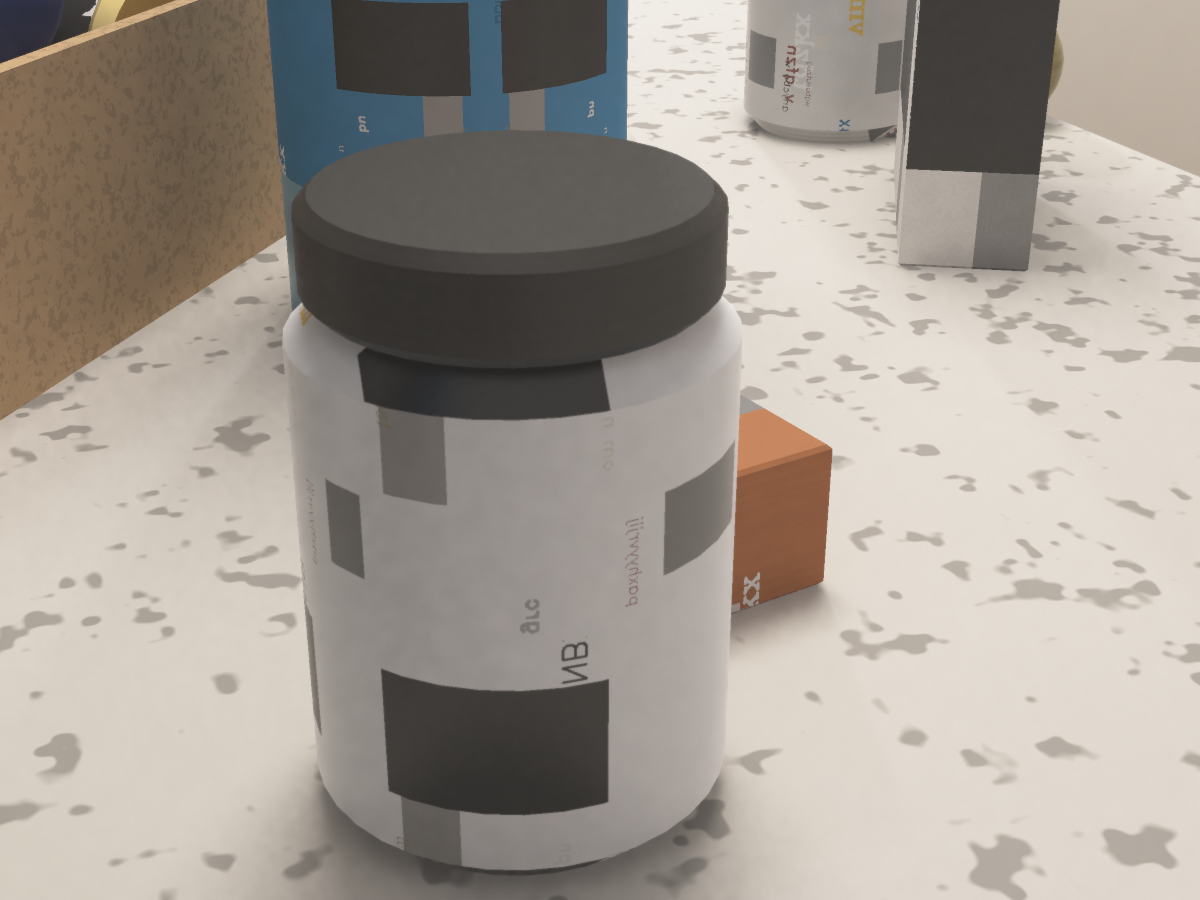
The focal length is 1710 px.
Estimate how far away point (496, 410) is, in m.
0.211
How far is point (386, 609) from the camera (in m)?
0.227
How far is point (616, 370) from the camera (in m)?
0.215
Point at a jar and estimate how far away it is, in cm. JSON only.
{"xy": [515, 491], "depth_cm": 21.4}
